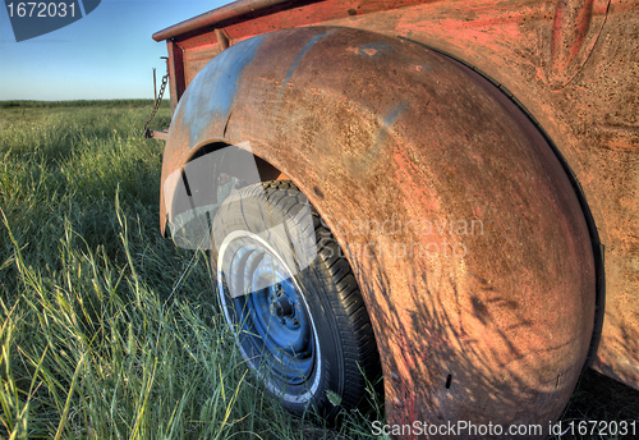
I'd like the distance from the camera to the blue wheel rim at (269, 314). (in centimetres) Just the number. 123.5
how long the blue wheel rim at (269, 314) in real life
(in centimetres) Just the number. 44.1
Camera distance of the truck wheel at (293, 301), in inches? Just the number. 44.0
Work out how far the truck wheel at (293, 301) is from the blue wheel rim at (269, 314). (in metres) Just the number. 0.154
